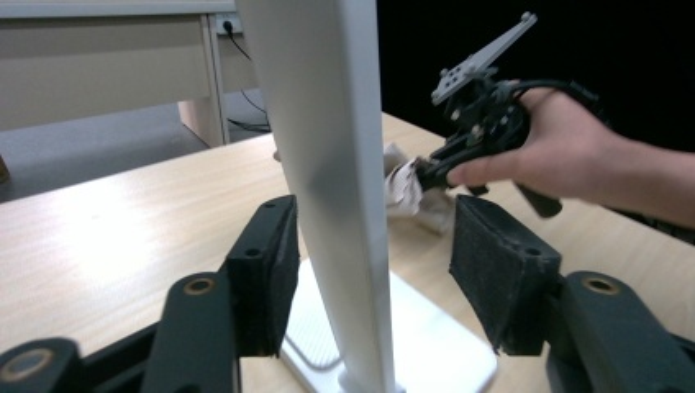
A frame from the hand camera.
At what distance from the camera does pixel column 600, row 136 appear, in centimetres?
Maybe 24.3cm.

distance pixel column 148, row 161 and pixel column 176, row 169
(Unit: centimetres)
Close to 151.1cm.

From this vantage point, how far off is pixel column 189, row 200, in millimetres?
425mm, roughly.

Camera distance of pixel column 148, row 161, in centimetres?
Around 177.7cm.

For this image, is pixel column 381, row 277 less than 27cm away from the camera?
yes

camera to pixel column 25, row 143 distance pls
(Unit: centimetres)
184.1cm from the camera.

